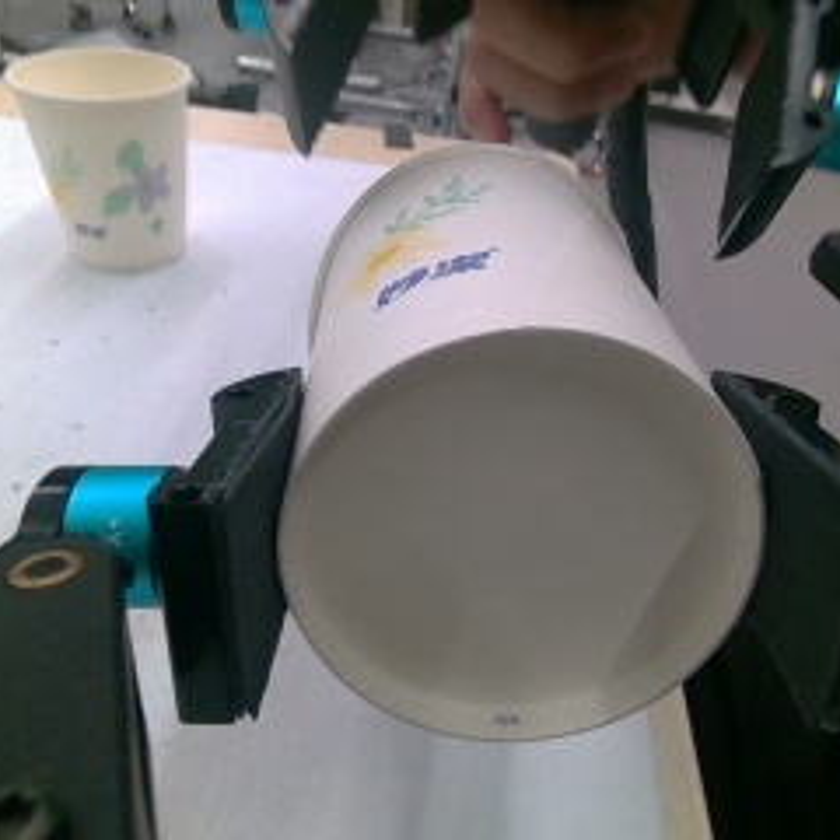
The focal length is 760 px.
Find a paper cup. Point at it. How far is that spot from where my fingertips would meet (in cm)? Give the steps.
Where the fingertips would meet: at (502, 469), depth ≈ 11.4 cm
Paper cup: at (68, 99), depth ≈ 29.4 cm
Ahead = object depth - fingertip depth = 29.4 - 11.4 = 18.0 cm
Right of the fingertips ≈ -15.3 cm
Down from the fingertips ≈ -13.2 cm
Total distance = √(ahead² + right² + down²) = √(18.0² + (-15.3)² + (-13.2)²) = 27.1 cm
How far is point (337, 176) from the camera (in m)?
0.464
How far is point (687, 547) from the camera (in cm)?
7.8
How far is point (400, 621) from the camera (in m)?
0.081
